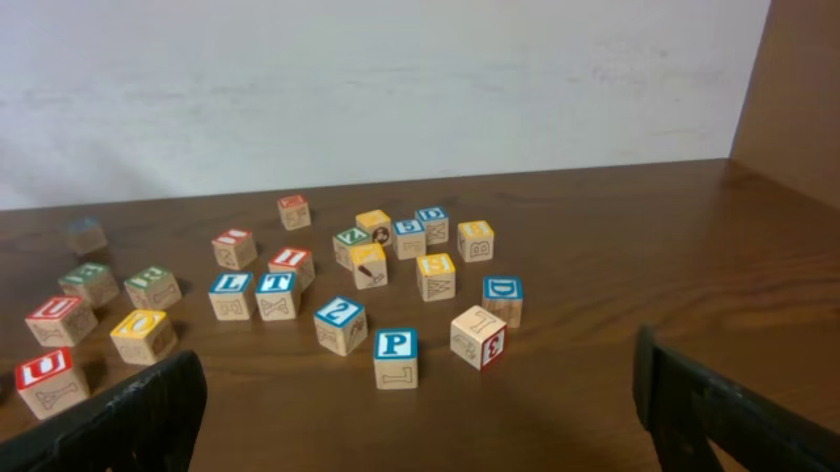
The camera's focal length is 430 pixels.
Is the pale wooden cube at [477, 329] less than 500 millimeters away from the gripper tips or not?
Yes
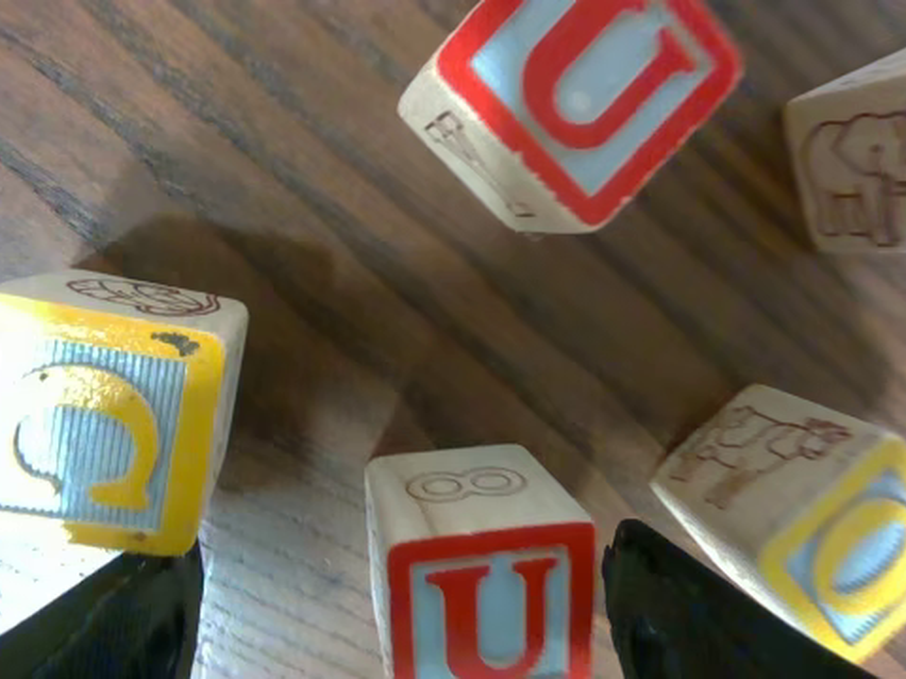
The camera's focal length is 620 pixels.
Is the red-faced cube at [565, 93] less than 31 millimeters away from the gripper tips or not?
No
